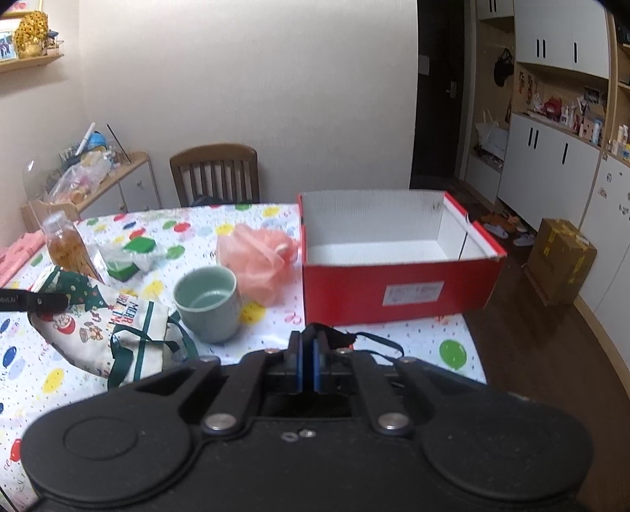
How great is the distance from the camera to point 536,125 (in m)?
1.48

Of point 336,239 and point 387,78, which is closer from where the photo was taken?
point 336,239

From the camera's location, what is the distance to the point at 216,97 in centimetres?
110.3

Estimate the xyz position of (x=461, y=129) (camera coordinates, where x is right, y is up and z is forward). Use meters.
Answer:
(1.631, 1.480, 2.551)

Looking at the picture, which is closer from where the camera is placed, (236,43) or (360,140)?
(236,43)

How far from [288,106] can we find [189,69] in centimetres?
49.6

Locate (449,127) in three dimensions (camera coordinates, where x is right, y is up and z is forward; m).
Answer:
(1.492, 1.491, 2.588)

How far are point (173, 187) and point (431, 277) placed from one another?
4.542 feet

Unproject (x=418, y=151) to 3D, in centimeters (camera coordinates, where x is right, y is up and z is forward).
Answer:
(115.6, 122.9, 275.1)

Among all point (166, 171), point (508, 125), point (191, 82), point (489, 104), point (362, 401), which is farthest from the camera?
point (489, 104)

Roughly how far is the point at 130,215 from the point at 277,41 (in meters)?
0.93

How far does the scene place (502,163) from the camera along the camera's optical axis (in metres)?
2.13

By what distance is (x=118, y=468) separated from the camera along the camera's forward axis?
0.03 metres

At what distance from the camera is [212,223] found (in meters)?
0.65

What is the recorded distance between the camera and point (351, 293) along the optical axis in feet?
1.17

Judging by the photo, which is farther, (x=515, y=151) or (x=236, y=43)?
(x=515, y=151)

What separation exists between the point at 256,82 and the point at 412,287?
3.802 feet

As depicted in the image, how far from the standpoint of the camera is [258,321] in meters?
0.41

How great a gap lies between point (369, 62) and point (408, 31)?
25.2 cm

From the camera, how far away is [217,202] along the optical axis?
1.30m

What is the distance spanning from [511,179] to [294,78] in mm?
1980

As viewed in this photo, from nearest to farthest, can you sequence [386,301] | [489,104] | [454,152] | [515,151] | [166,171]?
[386,301] → [166,171] → [515,151] → [489,104] → [454,152]

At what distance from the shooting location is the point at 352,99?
1.13 meters
